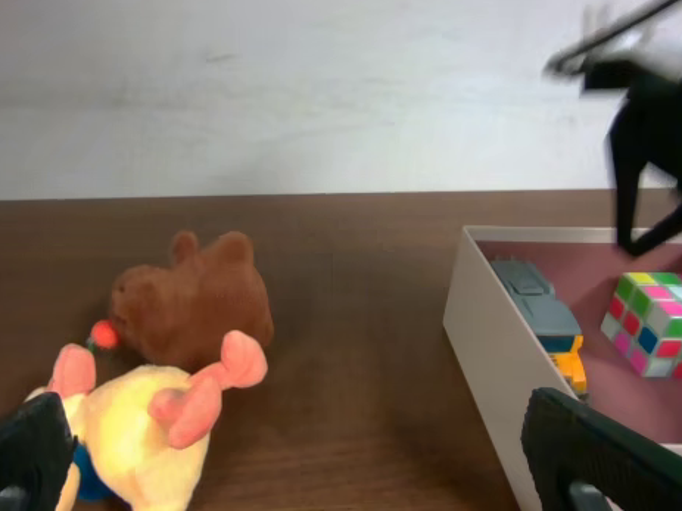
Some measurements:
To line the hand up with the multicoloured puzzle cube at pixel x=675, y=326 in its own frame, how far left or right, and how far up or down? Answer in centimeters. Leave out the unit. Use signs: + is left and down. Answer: [-25.5, 11.8]
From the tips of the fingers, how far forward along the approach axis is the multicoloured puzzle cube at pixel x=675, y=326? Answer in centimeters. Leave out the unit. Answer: 19.6
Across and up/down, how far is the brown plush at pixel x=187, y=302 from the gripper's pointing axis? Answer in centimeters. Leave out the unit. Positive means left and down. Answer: [7.7, 10.4]
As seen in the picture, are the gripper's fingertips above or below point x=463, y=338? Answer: below
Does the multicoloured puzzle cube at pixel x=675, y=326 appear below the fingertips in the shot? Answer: no
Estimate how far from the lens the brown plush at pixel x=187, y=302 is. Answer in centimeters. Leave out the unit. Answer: 32.3
